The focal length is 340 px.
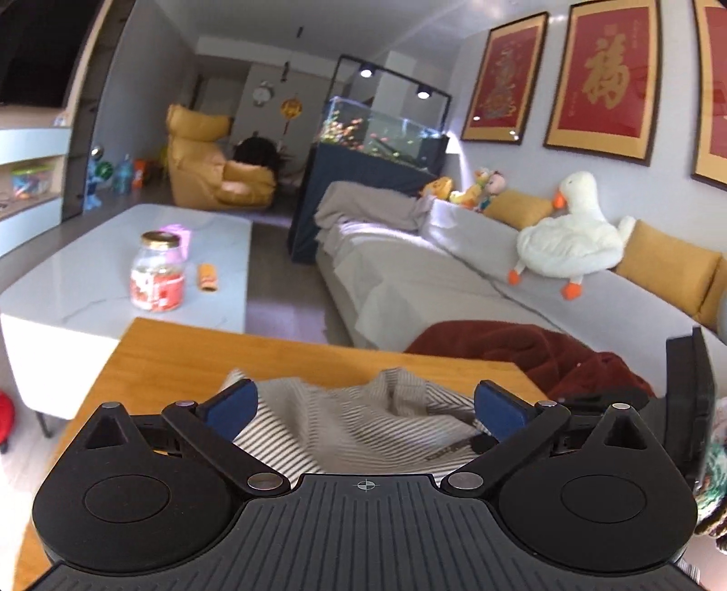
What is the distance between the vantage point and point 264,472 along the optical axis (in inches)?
2.53

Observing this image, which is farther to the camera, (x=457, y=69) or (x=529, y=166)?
(x=457, y=69)

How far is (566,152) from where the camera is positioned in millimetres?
1402

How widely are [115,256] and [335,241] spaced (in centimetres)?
121.3

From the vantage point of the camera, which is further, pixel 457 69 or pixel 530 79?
pixel 457 69

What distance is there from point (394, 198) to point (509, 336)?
1737 mm

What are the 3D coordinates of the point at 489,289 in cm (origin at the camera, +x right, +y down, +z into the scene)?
(51.6, -4.5, 134.9)

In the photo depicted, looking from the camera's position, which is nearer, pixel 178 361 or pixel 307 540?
pixel 307 540

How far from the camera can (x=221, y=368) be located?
0.331m

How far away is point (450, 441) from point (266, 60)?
19.683 ft

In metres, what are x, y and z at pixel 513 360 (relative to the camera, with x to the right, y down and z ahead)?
(0.303, 0.122, 0.642)

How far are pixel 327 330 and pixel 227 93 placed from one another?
5579mm

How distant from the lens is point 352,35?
3476 mm

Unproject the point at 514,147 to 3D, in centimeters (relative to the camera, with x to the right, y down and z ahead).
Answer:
(91.0, -92.7, 178.3)

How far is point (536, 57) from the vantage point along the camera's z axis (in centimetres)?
153.1

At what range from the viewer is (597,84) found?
3.753ft

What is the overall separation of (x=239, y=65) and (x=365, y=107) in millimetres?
4030

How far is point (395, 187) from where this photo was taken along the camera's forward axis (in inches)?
93.92

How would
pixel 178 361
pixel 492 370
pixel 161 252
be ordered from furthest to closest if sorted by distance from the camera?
pixel 161 252 → pixel 492 370 → pixel 178 361

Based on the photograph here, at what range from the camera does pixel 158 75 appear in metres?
2.934

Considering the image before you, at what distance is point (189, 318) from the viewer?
606 mm

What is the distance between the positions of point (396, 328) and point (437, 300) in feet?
0.504

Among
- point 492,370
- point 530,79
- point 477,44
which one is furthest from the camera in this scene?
point 477,44
